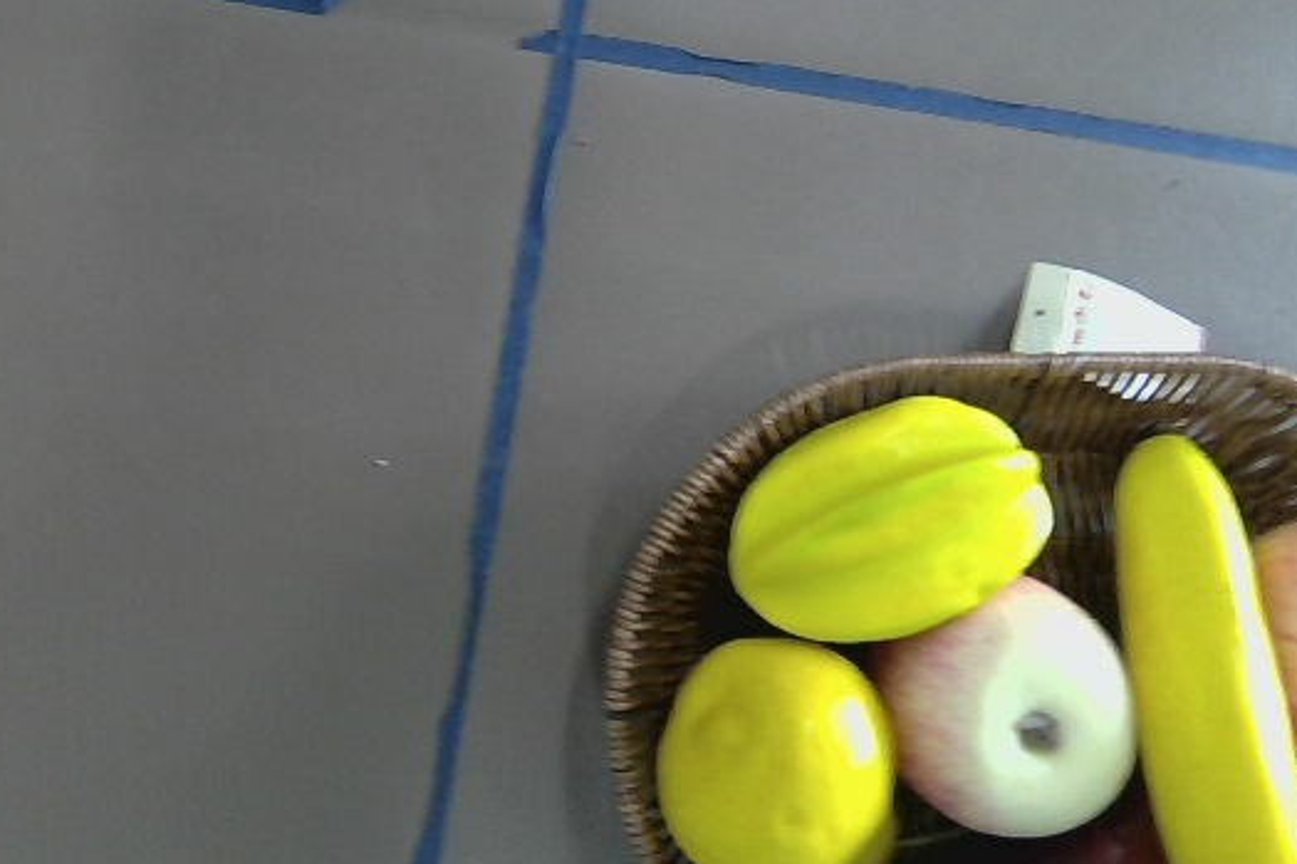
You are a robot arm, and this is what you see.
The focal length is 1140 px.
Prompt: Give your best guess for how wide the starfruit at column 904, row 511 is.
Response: That'd be about 2.7 in.

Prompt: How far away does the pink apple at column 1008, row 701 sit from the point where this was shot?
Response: 13.6 in from the camera.

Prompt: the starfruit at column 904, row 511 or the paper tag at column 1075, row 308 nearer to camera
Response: The starfruit is nearer the lens.

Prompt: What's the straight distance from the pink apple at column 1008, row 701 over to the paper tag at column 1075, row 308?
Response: Estimated: 6.2 in.

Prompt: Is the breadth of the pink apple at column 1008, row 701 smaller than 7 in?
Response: yes

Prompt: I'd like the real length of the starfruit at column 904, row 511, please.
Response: Approximately 4.1 in.

